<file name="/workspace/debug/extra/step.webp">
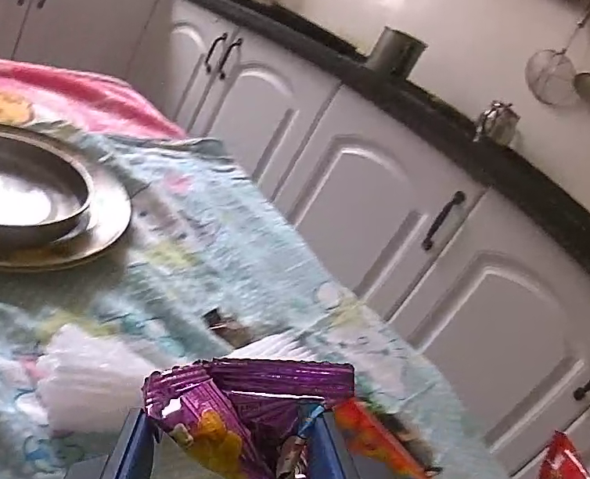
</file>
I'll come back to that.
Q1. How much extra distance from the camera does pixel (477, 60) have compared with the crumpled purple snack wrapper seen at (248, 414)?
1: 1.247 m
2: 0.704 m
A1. 1: 1.247 m

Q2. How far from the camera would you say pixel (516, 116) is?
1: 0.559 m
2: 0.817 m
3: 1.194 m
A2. 3: 1.194 m

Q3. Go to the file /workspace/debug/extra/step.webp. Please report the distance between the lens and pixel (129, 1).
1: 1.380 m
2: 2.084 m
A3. 1: 1.380 m

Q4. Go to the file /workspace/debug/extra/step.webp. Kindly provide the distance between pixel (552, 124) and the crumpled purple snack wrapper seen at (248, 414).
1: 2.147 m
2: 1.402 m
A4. 2: 1.402 m

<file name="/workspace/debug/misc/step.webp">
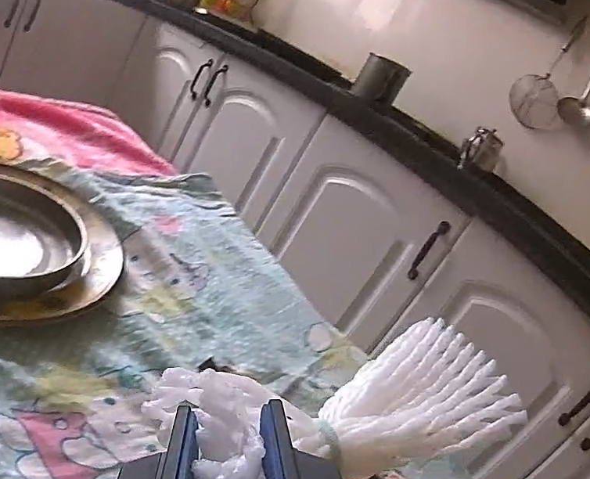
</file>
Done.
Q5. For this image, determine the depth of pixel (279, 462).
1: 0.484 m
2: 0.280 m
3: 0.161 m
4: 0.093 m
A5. 4: 0.093 m

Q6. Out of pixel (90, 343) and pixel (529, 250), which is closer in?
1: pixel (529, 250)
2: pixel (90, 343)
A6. 2: pixel (90, 343)

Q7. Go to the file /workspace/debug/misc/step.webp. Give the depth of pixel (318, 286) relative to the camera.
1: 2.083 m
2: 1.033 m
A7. 2: 1.033 m

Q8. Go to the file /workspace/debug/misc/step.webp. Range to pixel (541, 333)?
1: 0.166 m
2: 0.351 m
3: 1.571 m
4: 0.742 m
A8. 4: 0.742 m

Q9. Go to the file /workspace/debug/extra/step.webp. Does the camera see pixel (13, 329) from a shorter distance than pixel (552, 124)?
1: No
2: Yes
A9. 2: Yes

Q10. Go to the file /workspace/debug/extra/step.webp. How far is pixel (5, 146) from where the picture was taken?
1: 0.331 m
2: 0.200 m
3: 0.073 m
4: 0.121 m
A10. 1: 0.331 m

